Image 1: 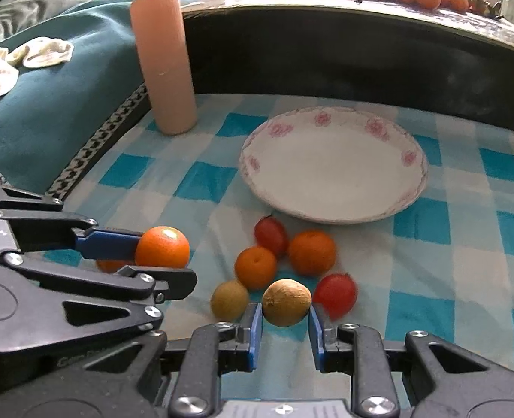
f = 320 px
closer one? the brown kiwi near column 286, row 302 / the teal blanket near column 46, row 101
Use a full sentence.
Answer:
In this photo, of the brown kiwi near column 286, row 302 and the teal blanket near column 46, row 101, the one closer to the camera is the brown kiwi.
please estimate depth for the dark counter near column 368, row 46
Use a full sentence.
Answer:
The depth of the dark counter near column 368, row 46 is 13.7 inches.
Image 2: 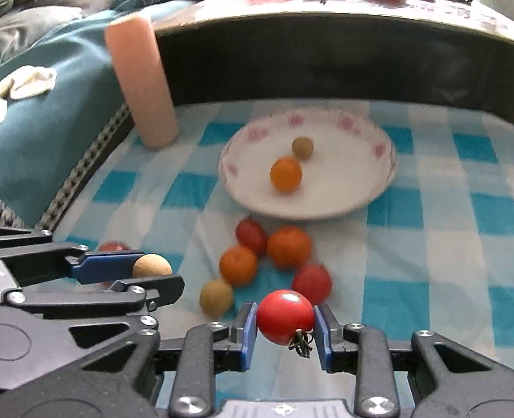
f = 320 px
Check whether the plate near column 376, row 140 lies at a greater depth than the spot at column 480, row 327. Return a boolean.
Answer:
true
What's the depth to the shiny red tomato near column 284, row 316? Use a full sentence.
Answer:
From where the picture was taken, the shiny red tomato near column 284, row 316 is about 5.1 inches away.
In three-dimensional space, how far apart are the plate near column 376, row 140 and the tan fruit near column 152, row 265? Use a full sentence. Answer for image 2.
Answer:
A string stretched from the plate near column 376, row 140 to the tan fruit near column 152, row 265 would measure 10.4 inches.
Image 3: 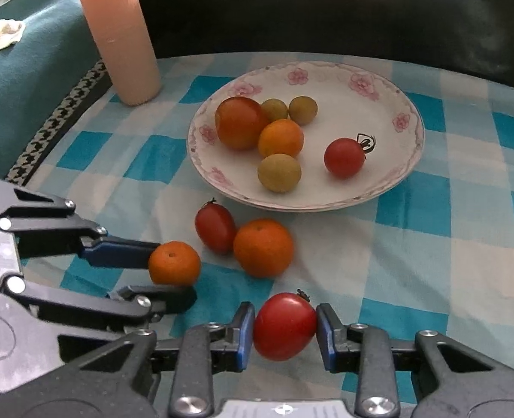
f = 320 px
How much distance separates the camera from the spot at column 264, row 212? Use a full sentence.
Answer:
In this image, the depth of the spot at column 264, row 212 is roughly 8.9 inches.
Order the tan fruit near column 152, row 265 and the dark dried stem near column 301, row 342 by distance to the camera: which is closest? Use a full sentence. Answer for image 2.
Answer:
In the depth comparison of the tan fruit near column 152, row 265 and the dark dried stem near column 301, row 342, the closer one is the dark dried stem.
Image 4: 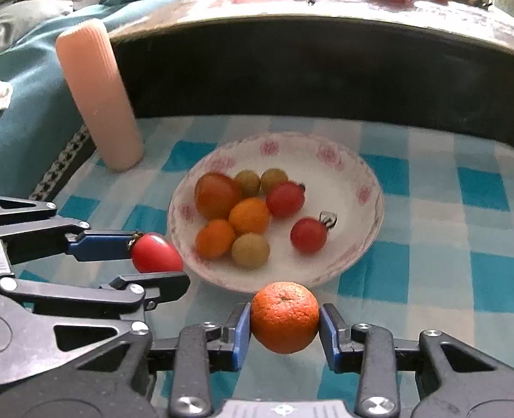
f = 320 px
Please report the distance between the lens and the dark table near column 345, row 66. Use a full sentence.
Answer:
Seen from the camera, the dark table near column 345, row 66 lies at a depth of 12.4 inches.
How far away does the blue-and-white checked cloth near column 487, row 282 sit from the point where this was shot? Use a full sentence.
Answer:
The distance between the lens and the blue-and-white checked cloth near column 487, row 282 is 8.2 inches.
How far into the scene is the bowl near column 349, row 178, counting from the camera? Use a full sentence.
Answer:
The z-distance from the camera to the bowl near column 349, row 178 is 11.3 inches.
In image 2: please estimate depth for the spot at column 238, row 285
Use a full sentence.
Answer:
Relative to the camera, the spot at column 238, row 285 sits at a depth of 10.1 inches.
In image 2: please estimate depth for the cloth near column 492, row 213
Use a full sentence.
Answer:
The cloth near column 492, row 213 appears at a camera distance of 10.3 inches.
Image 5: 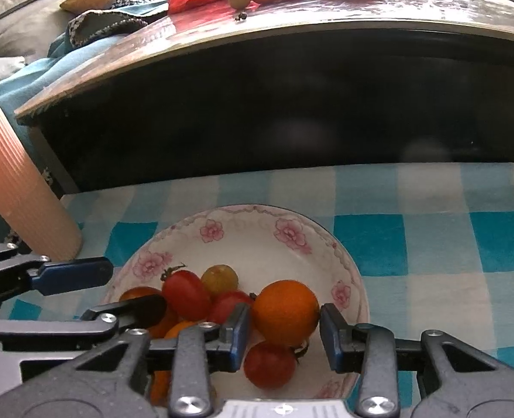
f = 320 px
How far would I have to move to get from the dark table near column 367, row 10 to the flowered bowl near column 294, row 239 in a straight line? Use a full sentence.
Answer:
The dark table near column 367, row 10 and the flowered bowl near column 294, row 239 sit about 7.1 inches from each other.
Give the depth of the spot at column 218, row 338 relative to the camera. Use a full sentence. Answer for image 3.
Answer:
The spot at column 218, row 338 sits 3.9 inches from the camera.
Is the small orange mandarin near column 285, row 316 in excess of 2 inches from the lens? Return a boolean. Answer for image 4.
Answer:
true
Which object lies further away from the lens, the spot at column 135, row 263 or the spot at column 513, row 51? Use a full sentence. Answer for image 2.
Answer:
Looking at the spot at column 135, row 263 and the spot at column 513, row 51, the one further back is the spot at column 513, row 51.
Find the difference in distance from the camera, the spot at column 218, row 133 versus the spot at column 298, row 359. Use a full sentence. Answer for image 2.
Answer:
Depth-wise, the spot at column 218, row 133 exceeds the spot at column 298, row 359 by 8.8 inches.
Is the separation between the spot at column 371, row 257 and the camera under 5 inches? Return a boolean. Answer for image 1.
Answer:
false
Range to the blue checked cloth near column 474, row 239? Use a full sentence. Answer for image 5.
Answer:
The distance between the lens and the blue checked cloth near column 474, row 239 is 7.8 inches.
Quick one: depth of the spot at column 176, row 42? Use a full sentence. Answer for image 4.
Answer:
The distance between the camera and the spot at column 176, row 42 comes out to 13.5 inches.
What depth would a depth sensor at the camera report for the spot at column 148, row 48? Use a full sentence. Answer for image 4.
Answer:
By my estimate, the spot at column 148, row 48 is 14.2 inches from the camera.
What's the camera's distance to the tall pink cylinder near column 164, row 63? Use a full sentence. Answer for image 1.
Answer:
Looking through the camera, the tall pink cylinder near column 164, row 63 is about 13.3 inches away.
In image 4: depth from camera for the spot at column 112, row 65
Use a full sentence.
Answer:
The z-distance from the camera to the spot at column 112, row 65 is 11.7 inches.
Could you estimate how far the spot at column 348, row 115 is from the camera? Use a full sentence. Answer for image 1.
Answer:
The z-distance from the camera to the spot at column 348, row 115 is 14.0 inches.
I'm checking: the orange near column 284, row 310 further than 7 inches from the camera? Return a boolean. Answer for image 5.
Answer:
false
